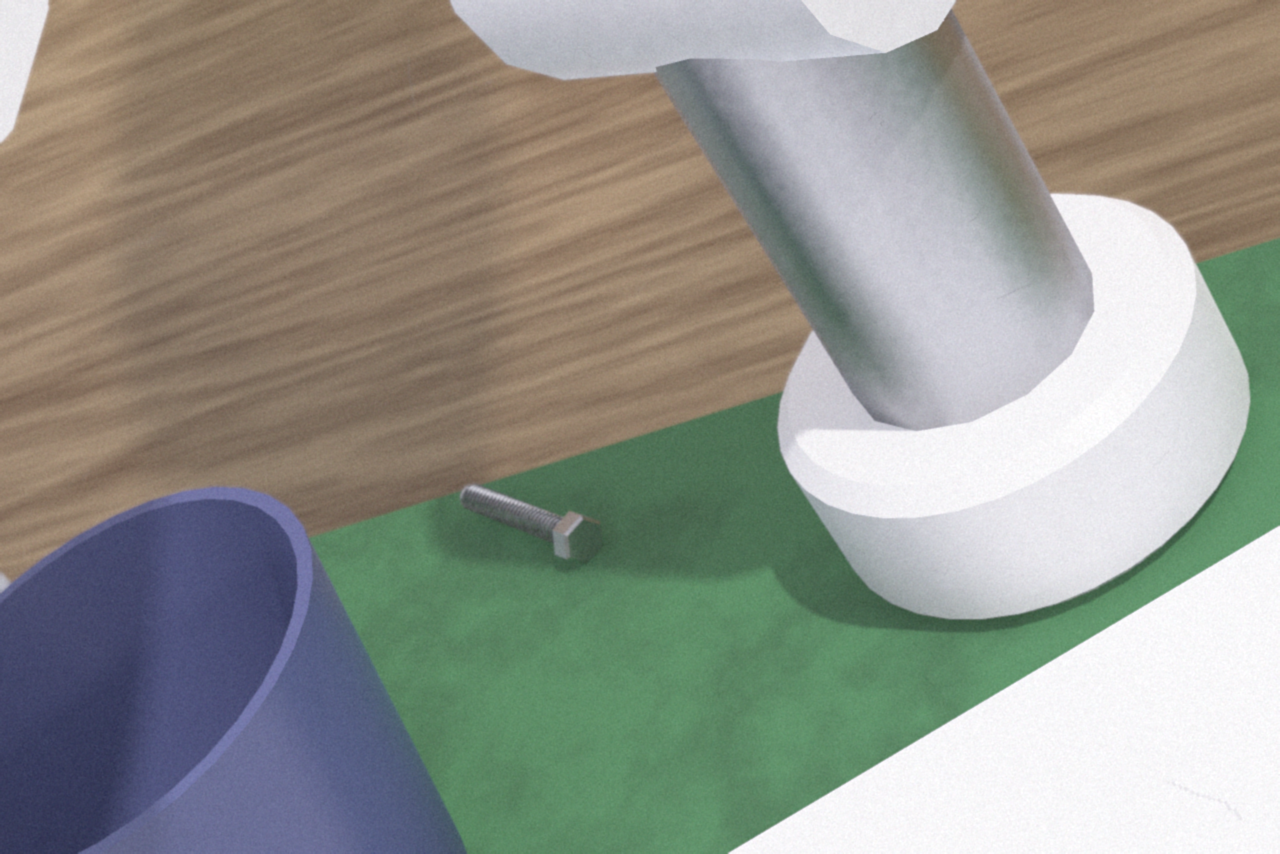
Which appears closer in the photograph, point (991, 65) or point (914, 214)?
point (914, 214)

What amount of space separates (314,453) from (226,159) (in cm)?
11.0

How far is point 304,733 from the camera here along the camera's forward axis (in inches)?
17.95

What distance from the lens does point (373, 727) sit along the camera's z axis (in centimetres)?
47.7

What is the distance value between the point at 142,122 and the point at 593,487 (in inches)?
8.94

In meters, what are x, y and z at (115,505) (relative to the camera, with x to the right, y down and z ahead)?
(-0.162, 0.024, 0.847)

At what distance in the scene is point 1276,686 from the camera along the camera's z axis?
0.45 meters

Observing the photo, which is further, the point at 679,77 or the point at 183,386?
the point at 183,386

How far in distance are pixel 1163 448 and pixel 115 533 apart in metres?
0.19

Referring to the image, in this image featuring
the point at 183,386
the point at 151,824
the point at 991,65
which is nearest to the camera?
the point at 151,824

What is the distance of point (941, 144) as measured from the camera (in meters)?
0.45

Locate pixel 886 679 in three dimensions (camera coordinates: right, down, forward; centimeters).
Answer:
(4.4, 4.5, 49.3)

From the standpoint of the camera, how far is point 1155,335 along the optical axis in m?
0.47

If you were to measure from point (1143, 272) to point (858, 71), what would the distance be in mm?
78

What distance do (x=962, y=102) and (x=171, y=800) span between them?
0.17 m

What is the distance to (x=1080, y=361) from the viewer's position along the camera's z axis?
0.47 metres

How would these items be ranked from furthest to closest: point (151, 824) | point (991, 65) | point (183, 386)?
point (183, 386)
point (991, 65)
point (151, 824)

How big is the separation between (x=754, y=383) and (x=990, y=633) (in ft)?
0.97

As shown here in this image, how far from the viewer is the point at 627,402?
2.591ft

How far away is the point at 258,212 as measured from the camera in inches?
29.90

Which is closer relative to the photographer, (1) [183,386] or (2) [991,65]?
(2) [991,65]

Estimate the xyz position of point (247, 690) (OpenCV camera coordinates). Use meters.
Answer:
(-0.075, 0.051, 0.526)

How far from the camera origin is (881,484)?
47.5cm
